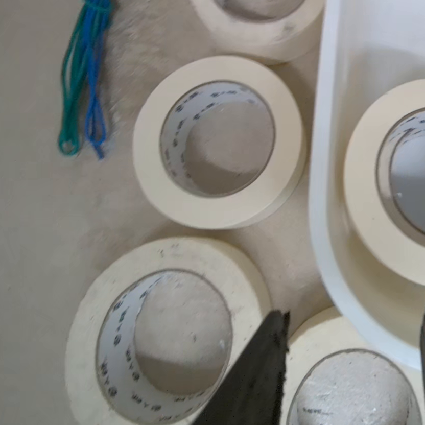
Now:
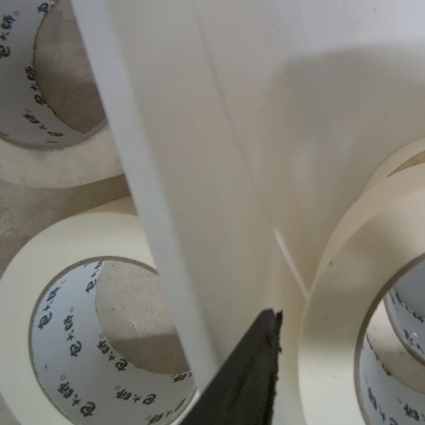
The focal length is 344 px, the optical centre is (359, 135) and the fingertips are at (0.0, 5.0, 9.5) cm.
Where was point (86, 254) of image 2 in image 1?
[231, 77]
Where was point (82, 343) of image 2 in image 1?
[178, 142]
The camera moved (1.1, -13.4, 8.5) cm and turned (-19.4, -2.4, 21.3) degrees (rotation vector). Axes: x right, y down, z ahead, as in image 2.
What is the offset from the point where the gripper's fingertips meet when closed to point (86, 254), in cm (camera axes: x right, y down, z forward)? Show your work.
In image 1: (231, 77)
Lens distortion: small
Without the rotation = (231, 77) rotated by (19.4, 2.4, -21.3) degrees = (200, 5)
Parallax in y = 5 - 254 = -249 px
Pixels from centre = 5 - 135 = -130 px
Depth = (focal length × move down - pixels from centre × move ahead) / parallax = (344 × (-13.4) - (-130) × 8.5) / (-249) = (-4609.6 - (-1105)) / (-249) = -3504.6 / (-249) = 14.1 cm
Right of the camera ≈ -11.2 cm
Down from the camera ≈ 4.6 cm
Offset = (right, down, depth) - fingertips = (-11.2, 4.6, 14.1) - (0.0, 5.0, 9.5) = (-11.2, -0.4, 4.6) cm
If I closed now, would that point be between the fingertips? no
